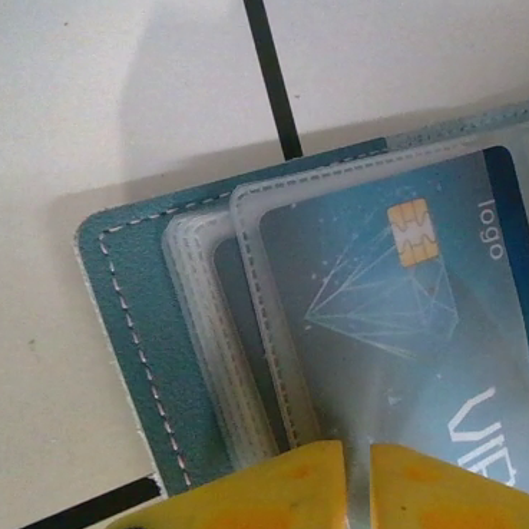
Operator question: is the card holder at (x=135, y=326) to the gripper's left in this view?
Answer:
yes
